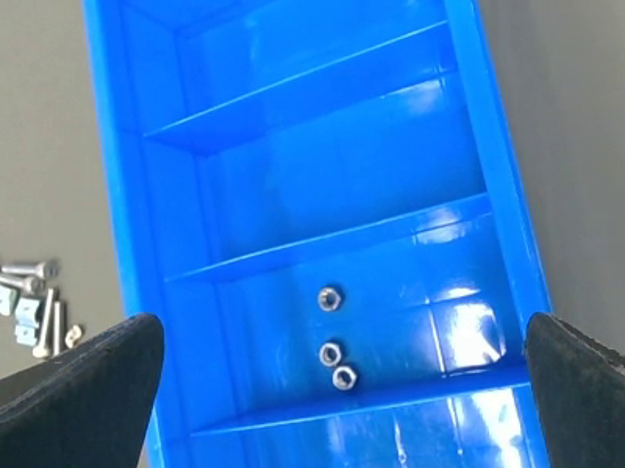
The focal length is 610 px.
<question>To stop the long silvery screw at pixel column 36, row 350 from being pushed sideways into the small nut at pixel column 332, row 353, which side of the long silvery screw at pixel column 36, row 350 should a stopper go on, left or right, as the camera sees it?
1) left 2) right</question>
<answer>2</answer>
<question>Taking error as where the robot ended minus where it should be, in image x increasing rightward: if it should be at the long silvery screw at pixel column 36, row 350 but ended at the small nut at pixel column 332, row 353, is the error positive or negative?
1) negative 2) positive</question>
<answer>2</answer>
